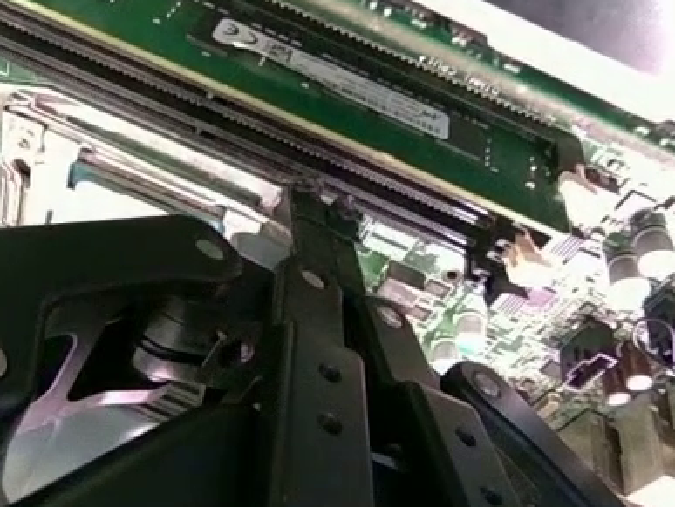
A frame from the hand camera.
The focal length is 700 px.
Relative to the camera, the spot at pixel <417, 328> sits at a depth of 197 millimetres.
The camera's distance to the spot at pixel <595, 150> comes out to 155 millimetres.
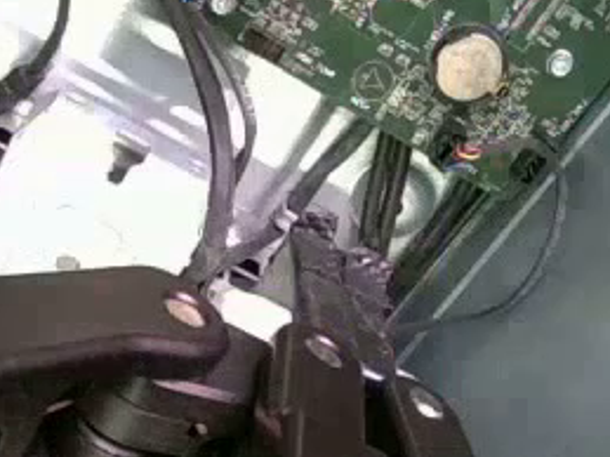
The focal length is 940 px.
Relative to the camera, the spot at pixel <118, 366> sits at a depth of 101 millimetres.
The camera's distance to the spot at pixel <349, 267> comes out to 161 millimetres.
